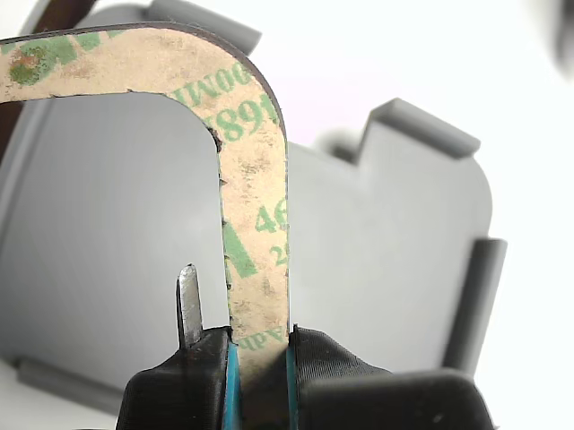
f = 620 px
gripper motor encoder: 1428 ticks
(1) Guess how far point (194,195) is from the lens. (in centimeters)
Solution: 29.4 cm
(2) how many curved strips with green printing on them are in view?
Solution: there is one curved strip with green printing.
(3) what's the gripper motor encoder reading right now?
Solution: the gripper motor encoder reads 1428 ticks.
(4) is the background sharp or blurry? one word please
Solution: blurry
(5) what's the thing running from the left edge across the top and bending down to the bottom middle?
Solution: it's a bent, tan strip with green lettering that looks like adhesive backing.
